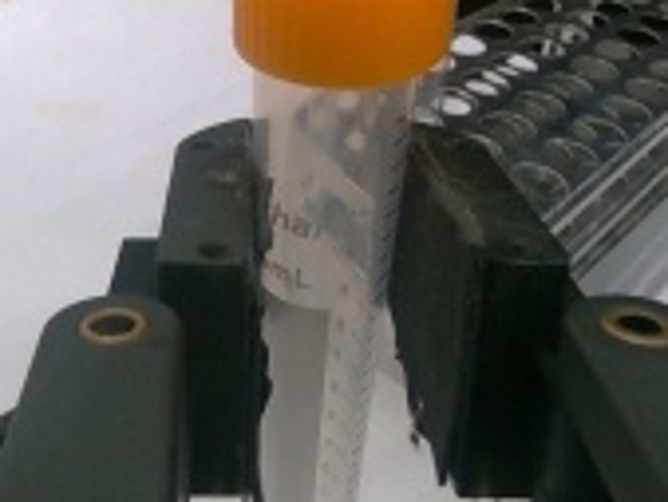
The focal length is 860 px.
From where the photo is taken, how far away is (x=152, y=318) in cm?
7.0

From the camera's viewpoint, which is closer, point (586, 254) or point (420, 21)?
point (420, 21)

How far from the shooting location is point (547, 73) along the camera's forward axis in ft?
1.157

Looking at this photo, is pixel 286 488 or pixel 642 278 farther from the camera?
pixel 642 278

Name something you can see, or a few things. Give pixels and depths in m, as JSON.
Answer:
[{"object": "orange-capped tube", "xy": [326, 243], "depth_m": 0.085}]

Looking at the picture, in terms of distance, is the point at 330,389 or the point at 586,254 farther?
the point at 586,254

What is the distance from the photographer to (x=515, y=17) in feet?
1.305

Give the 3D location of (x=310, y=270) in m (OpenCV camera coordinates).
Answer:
(-0.003, 0.002, 0.088)

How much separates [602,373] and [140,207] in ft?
1.043

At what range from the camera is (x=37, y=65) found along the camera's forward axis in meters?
0.448

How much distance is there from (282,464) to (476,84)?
251 millimetres

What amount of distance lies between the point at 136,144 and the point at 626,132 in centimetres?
21.6

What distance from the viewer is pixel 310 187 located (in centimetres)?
8.0

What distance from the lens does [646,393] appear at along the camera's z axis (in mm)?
65

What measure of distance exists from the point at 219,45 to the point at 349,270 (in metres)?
0.430

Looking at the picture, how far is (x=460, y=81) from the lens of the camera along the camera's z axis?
0.336 m

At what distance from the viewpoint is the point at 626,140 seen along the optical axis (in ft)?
1.036

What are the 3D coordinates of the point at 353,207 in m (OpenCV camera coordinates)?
(0.002, -0.004, 0.081)
